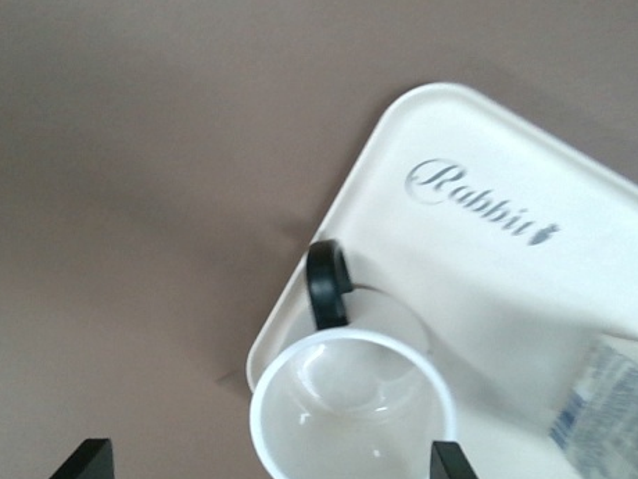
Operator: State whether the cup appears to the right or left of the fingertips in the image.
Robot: Right.
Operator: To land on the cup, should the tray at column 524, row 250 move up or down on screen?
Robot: Down.
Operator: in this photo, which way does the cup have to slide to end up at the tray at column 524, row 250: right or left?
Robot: Right.
